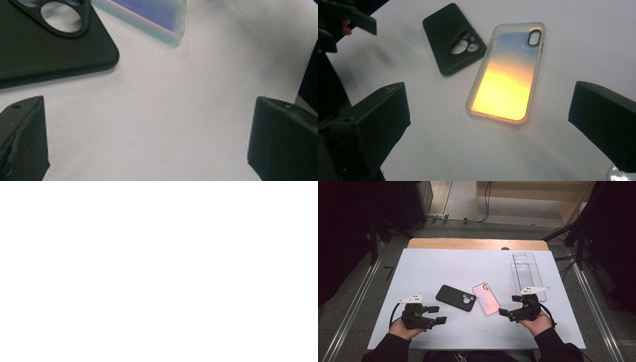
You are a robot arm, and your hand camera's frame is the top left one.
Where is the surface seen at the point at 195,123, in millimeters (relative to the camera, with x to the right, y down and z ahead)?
(27, 26, 237)

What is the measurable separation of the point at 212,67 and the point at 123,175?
0.152 m

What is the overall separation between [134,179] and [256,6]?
323mm

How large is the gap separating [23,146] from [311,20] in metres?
0.510

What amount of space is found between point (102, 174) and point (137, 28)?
13.8 centimetres

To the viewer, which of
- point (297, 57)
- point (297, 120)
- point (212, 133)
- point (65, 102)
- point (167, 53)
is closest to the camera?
point (297, 120)

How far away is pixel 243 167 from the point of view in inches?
9.39

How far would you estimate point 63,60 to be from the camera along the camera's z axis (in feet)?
0.618

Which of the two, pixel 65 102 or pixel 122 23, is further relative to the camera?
pixel 122 23

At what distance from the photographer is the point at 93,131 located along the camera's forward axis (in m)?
0.184

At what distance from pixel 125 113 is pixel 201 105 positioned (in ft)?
0.244

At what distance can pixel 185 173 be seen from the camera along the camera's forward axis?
0.672 feet

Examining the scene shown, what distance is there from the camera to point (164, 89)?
0.240 metres

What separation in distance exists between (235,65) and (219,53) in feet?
0.065

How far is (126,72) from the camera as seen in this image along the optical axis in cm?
22.8

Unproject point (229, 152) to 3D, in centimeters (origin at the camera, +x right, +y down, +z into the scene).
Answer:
(5.3, 4.7, 24.0)

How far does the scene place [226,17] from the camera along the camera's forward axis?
1.196 ft

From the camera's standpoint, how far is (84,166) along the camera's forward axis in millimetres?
167

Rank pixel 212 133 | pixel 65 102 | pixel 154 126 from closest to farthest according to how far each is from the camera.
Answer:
pixel 65 102
pixel 154 126
pixel 212 133

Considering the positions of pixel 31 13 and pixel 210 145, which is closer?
pixel 31 13

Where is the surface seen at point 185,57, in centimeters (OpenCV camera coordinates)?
(2.2, -2.9, 28.0)

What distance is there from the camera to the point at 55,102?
180 mm

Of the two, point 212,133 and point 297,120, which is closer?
point 297,120
